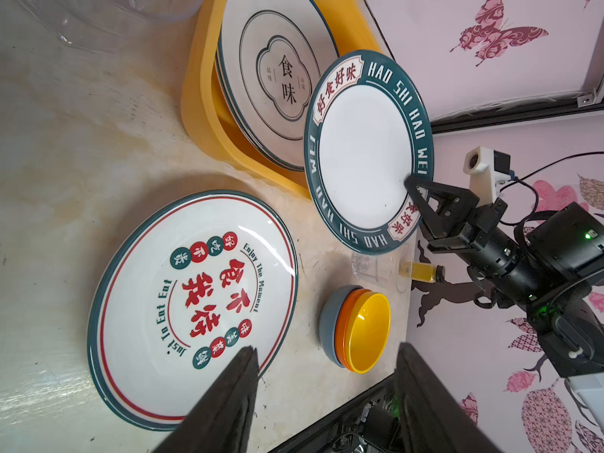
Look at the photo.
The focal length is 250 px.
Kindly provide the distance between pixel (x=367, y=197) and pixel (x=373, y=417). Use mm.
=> 447
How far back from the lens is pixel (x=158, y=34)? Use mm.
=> 215
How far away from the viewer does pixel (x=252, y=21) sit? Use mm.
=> 255
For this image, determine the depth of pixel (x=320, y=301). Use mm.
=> 409
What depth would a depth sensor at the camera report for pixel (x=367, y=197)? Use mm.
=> 281
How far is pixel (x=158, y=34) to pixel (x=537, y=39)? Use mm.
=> 753
